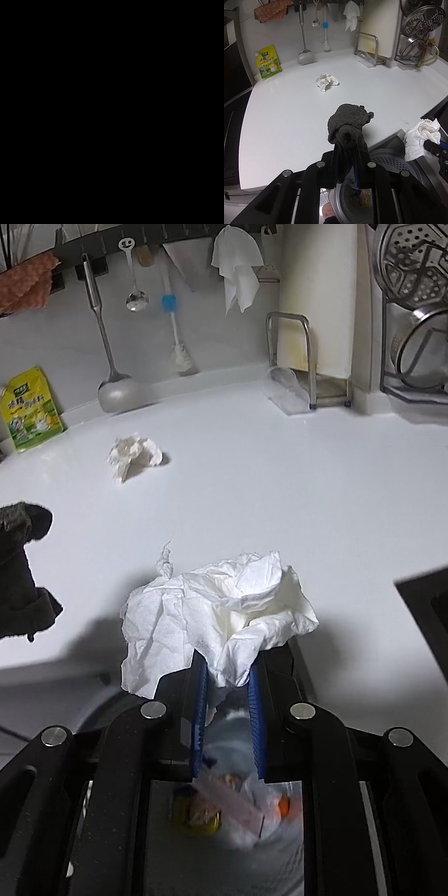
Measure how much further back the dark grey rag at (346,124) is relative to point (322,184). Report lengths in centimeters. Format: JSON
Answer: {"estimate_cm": 5.1}
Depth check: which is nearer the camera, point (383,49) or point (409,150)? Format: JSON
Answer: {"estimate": "point (409,150)"}
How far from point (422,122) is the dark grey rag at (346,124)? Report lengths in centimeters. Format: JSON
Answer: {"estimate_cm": 14.7}
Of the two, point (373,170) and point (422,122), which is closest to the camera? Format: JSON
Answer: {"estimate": "point (373,170)"}
